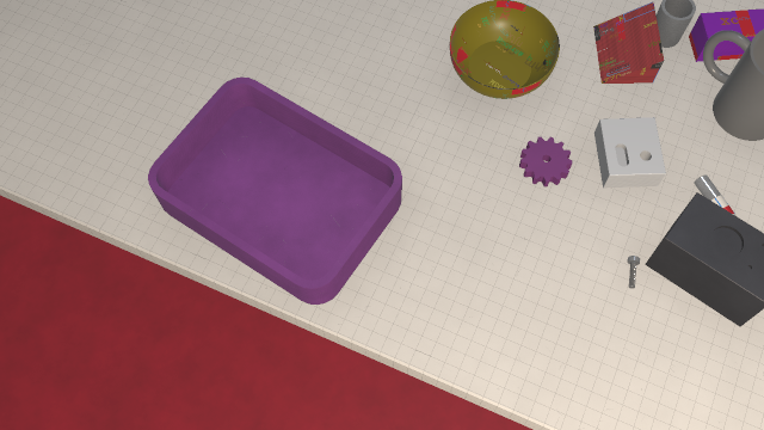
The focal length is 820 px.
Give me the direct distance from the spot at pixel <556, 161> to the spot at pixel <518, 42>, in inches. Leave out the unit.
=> 6
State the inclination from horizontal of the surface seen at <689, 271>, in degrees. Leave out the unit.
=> 90
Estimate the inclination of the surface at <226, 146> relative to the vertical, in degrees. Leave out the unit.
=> 90
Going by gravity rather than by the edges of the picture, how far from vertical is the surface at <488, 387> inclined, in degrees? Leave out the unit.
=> 90
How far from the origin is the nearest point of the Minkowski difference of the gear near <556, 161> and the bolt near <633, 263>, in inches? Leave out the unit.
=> 4
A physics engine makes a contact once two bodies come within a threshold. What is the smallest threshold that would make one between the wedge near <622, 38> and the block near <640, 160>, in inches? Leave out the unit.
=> 2
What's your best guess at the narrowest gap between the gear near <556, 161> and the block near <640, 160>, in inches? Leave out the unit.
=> 1
